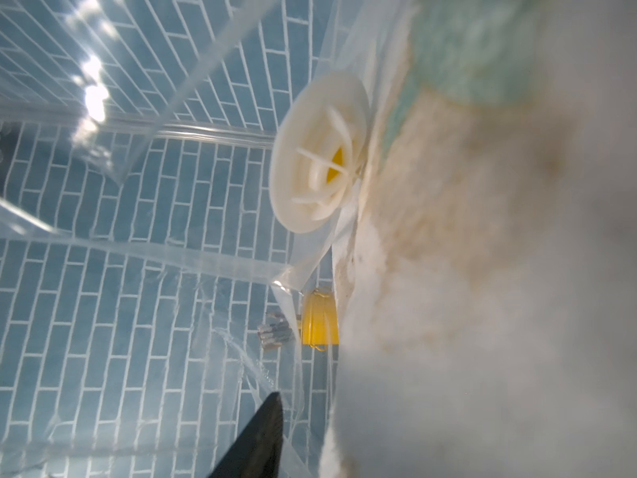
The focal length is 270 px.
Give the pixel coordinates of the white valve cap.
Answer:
(320, 157)

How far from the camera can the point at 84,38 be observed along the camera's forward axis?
0.51m

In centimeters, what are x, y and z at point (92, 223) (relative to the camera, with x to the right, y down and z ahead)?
(-52.2, -3.3, 68.5)

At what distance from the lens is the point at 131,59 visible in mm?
541

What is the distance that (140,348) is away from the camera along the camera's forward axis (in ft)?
2.09

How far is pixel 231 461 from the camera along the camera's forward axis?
66mm

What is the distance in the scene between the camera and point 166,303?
658mm

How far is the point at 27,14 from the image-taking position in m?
0.48

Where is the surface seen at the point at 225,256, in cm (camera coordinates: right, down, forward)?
(-22.3, 4.1, 68.3)

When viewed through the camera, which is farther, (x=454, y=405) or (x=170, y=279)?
(x=170, y=279)

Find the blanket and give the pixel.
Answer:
[498,248]

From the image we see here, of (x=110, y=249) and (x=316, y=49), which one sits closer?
(x=316, y=49)

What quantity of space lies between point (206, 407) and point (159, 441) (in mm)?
110

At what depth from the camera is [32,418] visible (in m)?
0.61

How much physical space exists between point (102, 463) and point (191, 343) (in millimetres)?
269

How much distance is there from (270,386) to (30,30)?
750 mm

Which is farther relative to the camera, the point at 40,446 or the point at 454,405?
the point at 40,446

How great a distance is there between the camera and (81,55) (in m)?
0.55

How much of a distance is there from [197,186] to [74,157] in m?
0.29
